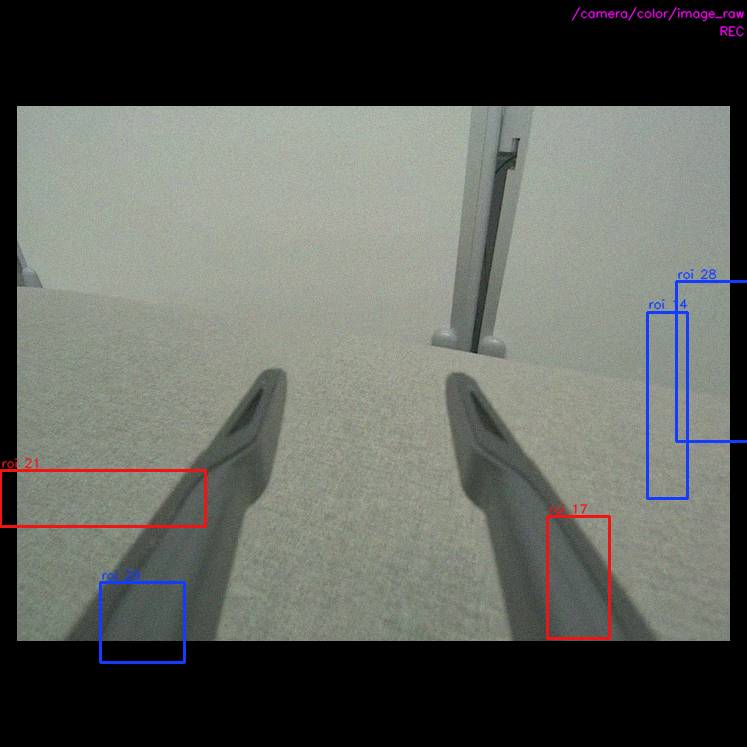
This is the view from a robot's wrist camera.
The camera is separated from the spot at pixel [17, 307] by 403 millimeters.
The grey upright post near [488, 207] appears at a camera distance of 512 millimeters.
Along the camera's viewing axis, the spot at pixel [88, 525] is 168 millimeters out.
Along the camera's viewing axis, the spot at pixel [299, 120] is 527 millimeters out.
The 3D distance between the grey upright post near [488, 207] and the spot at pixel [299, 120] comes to 278 millimeters.
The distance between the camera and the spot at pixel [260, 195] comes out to 603 millimeters.
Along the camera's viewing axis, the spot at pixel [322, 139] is 530 millimeters out.
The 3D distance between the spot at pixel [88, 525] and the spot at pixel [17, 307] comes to 367 millimeters.
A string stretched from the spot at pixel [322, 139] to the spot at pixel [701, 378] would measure 587 millimeters.
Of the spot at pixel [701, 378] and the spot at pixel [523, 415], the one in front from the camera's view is the spot at pixel [523, 415].
